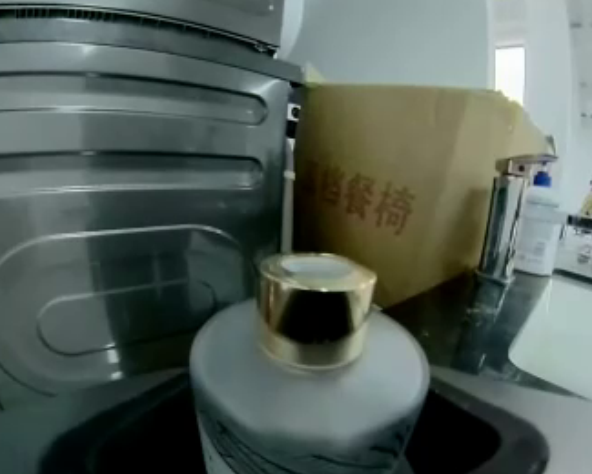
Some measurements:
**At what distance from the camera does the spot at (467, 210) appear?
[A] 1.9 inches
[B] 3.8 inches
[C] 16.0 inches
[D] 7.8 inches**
[C]

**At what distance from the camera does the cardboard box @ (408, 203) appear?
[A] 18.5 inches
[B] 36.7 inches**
[A]

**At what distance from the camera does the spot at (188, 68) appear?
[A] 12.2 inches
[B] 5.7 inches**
[A]

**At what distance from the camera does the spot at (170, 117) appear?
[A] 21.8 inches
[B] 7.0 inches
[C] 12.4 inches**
[C]

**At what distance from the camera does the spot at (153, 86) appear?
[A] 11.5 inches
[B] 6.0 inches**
[A]

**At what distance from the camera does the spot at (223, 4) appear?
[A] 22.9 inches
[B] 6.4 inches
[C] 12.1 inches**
[C]

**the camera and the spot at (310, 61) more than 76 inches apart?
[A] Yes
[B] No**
[B]

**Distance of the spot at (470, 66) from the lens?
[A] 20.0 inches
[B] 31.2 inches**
[B]

